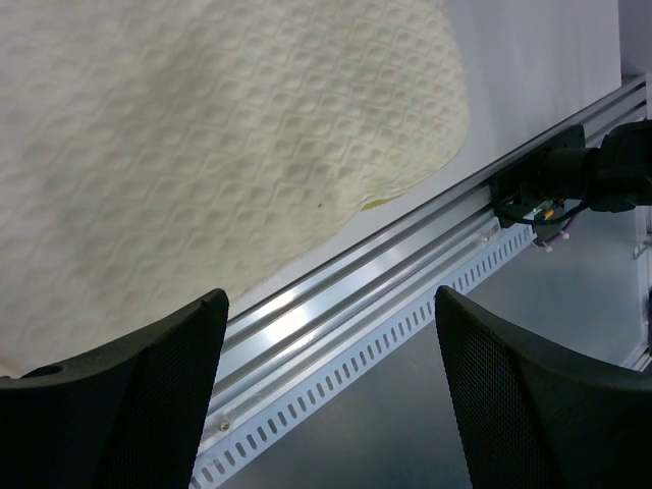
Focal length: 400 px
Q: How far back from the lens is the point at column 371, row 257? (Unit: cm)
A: Roughly 39.7cm from the viewpoint.
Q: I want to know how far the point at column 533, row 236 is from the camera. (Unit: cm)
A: 54.4cm from the camera.
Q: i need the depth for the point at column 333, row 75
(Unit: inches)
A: The point at column 333, row 75 sits about 9.5in away.
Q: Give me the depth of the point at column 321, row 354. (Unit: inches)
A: Close to 15.1in.
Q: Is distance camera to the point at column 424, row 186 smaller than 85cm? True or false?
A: True.
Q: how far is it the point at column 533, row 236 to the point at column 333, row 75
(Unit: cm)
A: 41.8cm or so.
